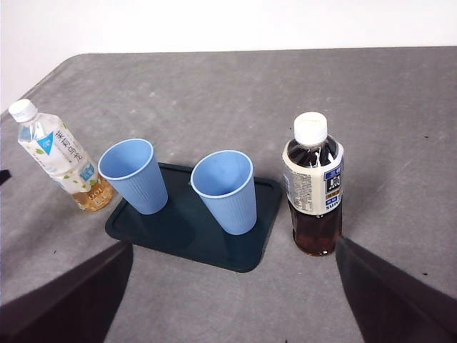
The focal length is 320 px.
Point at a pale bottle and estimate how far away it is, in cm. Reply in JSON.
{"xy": [61, 161], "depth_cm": 48.3}
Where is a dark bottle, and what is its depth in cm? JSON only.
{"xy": [315, 186], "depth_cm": 32.3}
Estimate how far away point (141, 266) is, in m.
0.47
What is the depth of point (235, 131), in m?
0.63
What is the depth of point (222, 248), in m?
0.46
